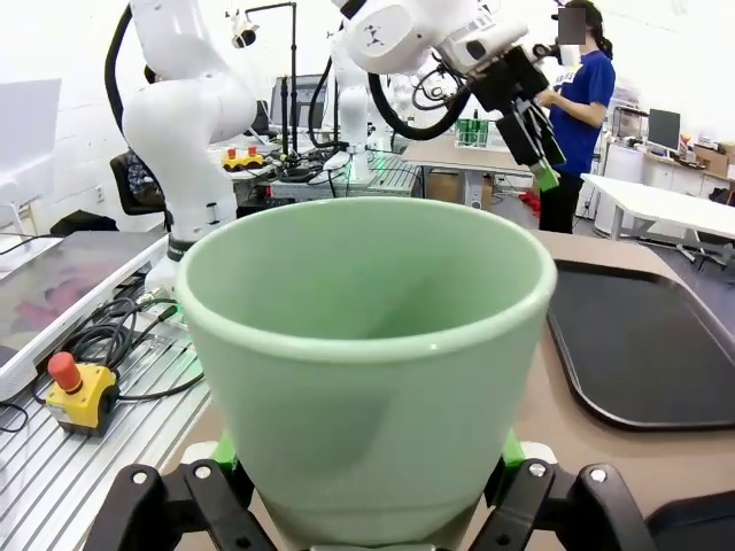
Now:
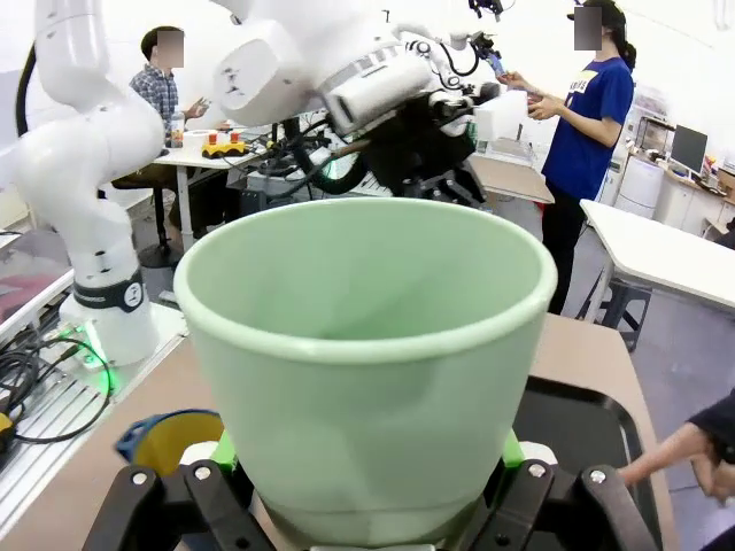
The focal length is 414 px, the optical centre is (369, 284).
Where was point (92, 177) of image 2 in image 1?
[207, 131]
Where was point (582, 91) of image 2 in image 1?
[571, 81]
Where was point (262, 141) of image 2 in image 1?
[274, 156]
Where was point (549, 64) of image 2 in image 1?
hidden
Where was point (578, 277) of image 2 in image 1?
hidden
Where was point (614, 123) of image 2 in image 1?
[602, 106]
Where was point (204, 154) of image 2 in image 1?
[224, 168]
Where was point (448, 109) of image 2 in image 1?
[541, 49]
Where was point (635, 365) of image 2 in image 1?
hidden
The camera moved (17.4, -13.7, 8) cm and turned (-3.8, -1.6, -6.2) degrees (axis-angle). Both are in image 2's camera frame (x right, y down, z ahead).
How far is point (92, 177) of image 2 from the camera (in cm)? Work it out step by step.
Match in image 1: (207, 131)
Lens distortion: too large to triangulate
Depth ~ 44.4 cm
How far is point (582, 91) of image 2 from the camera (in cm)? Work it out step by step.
Match in image 1: (571, 81)
Lens distortion: too large to triangulate
Depth ~ 139.4 cm
